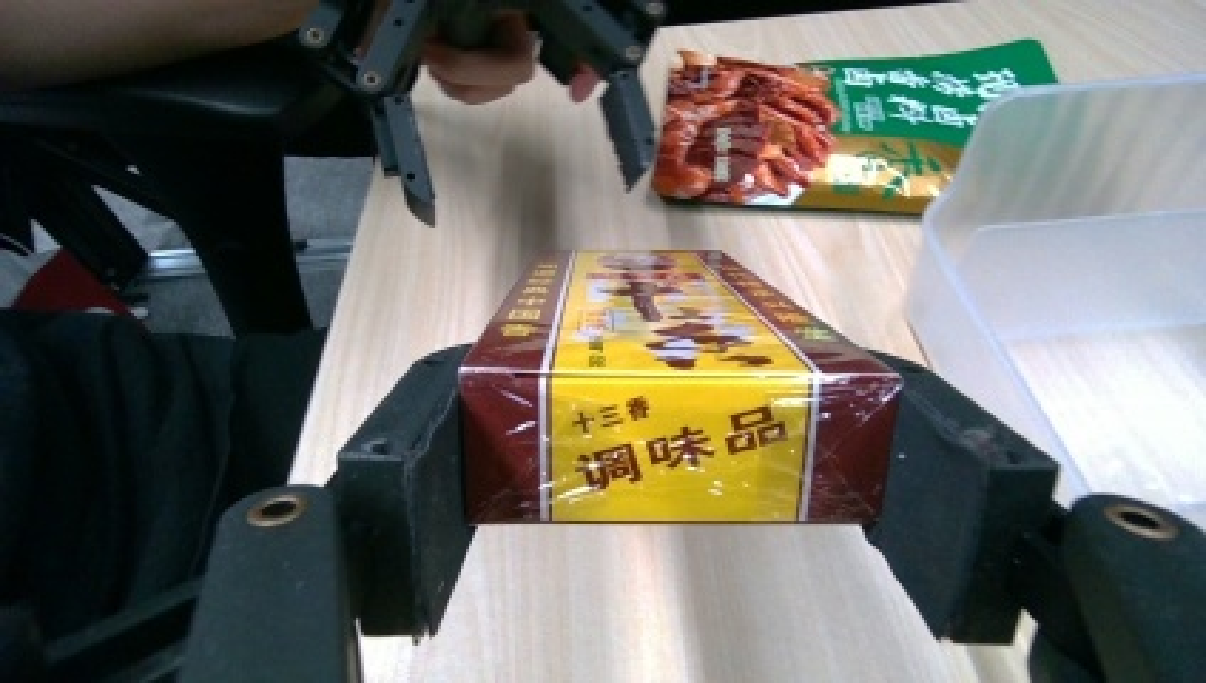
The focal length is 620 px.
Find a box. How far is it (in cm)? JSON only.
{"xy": [672, 402], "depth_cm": 8.1}
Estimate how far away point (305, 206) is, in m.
1.399
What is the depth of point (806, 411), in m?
0.082
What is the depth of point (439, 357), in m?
0.092
